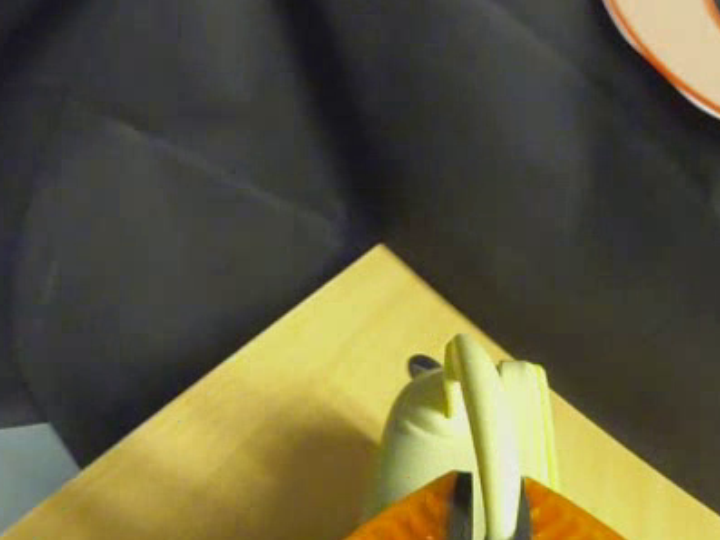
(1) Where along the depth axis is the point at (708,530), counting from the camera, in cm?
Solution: Close to 63.4cm.
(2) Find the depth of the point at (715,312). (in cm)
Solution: About 53.0cm.
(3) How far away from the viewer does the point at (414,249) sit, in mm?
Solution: About 716mm.
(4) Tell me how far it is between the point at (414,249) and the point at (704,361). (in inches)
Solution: Estimated: 15.0in.
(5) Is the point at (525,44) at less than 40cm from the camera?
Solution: no
